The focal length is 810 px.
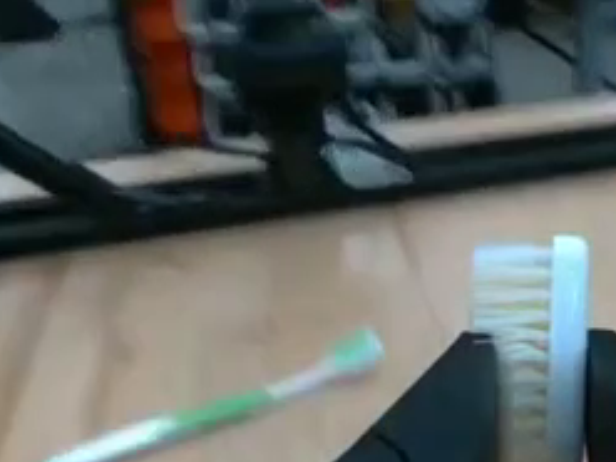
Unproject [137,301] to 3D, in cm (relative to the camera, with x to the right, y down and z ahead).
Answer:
(-10.8, 4.6, 55.8)

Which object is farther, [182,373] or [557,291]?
[182,373]

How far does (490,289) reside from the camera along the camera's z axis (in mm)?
103

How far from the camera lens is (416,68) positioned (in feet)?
7.260

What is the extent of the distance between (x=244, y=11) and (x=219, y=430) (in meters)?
0.306

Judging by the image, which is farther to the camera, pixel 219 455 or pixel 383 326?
pixel 383 326

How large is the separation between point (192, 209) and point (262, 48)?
13.6 cm

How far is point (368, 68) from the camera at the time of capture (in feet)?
7.238

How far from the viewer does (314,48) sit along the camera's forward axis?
58.5 cm

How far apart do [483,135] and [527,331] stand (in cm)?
63.7

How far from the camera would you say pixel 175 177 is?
700mm

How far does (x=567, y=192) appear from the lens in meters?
0.625

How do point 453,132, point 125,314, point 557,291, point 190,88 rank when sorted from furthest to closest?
point 190,88 > point 453,132 > point 125,314 > point 557,291

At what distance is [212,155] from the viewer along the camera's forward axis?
0.750 metres

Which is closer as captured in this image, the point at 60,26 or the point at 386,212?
the point at 386,212

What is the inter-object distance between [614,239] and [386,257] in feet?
0.539

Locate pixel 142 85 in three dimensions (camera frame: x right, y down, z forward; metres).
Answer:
(-0.492, -0.451, 2.604)

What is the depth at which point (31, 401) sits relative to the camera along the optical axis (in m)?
0.475

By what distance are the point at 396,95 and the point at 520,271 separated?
7.244 feet

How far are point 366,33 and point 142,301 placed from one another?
5.780 ft

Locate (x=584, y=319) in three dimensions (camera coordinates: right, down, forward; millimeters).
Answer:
(36, 11, 99)

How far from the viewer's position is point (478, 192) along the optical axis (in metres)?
0.645

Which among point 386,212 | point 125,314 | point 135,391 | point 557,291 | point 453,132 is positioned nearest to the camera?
point 557,291
